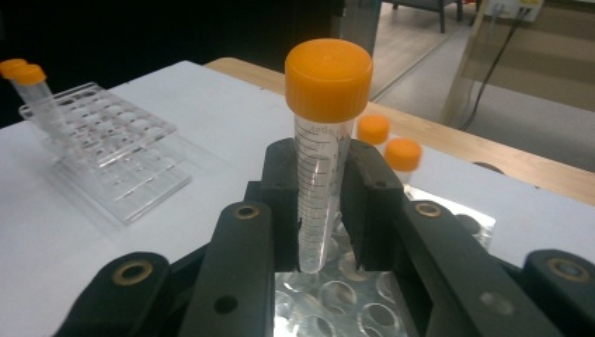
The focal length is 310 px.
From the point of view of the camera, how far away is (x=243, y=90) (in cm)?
50.5

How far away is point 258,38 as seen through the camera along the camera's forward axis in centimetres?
128.0

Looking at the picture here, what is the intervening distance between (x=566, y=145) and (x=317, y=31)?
4.575ft

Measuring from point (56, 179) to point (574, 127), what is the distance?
2271mm

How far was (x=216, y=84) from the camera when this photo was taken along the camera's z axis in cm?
52.1

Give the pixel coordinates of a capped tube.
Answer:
(323, 141)

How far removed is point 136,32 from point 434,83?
1.969 m

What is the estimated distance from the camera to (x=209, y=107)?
0.464m

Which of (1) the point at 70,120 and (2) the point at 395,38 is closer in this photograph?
(1) the point at 70,120

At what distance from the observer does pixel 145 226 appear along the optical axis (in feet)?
0.956

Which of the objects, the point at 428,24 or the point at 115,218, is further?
the point at 428,24

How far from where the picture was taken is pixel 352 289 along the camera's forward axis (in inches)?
6.92

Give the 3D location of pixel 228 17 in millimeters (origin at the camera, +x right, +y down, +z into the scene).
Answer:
(-243, -530, 1068)

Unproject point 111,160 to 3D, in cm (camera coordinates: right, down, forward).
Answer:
(-15.7, -0.6, 25.7)

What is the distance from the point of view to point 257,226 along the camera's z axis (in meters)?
0.067

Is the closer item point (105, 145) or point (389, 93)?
point (105, 145)

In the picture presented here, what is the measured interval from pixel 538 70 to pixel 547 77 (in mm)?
45

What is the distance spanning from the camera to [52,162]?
36.1 centimetres
